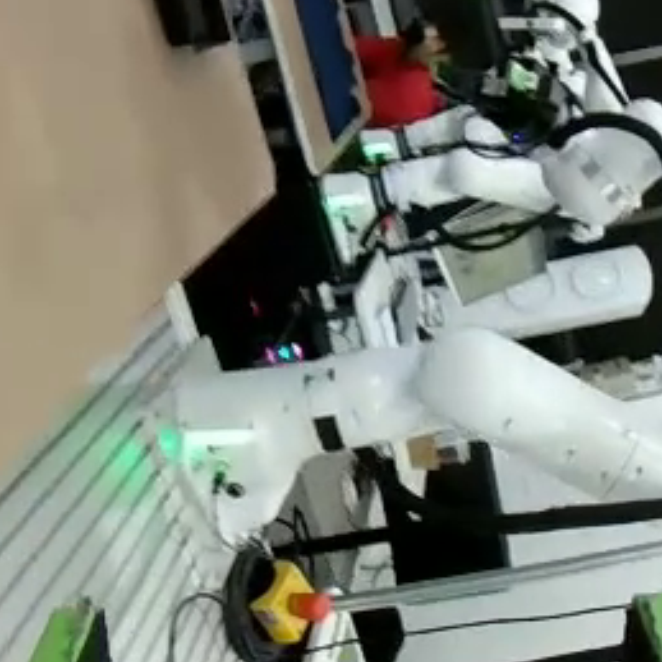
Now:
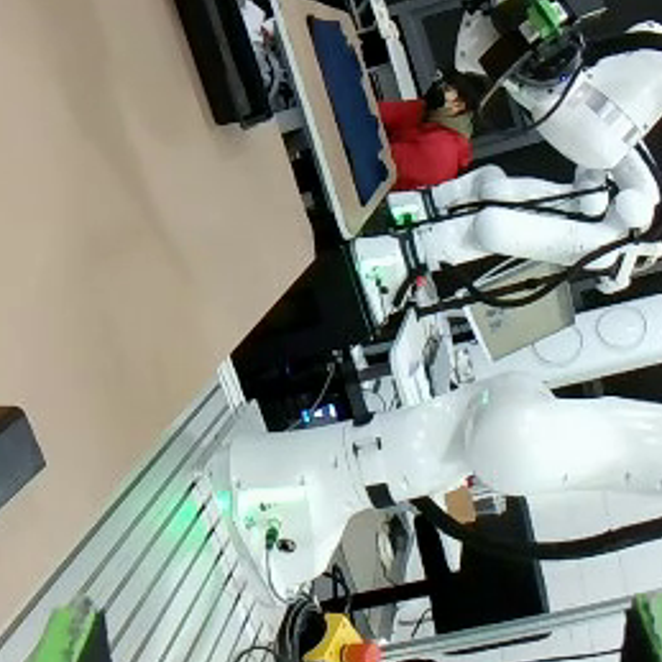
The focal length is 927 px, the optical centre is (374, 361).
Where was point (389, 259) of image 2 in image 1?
[358, 197]
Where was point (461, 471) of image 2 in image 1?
[424, 420]
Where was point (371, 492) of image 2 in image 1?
[323, 434]
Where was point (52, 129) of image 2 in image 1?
out of view
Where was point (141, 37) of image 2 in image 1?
out of view
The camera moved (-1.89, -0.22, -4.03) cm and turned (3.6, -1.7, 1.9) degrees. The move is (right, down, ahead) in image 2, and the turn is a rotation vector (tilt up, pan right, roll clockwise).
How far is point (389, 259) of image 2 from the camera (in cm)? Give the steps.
Same point in image 1: (358, 197)
Lens distortion: small
With the camera's turn undone = (358, 197) rotated by (-3.6, 1.7, -1.9) degrees = (381, 257)
Shift in x = 381 - 389 = -8 px, too small to triangulate
Estimated depth ~ 222.4 cm
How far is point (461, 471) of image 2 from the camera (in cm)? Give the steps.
Same point in image 1: (424, 420)
Lens distortion: small
With the camera's turn undone = (424, 420) rotated by (-3.6, 1.7, -1.9) degrees = (455, 477)
Shift in x = 455 - 461 = -6 px, too small to triangulate
Estimated depth ~ 107.2 cm
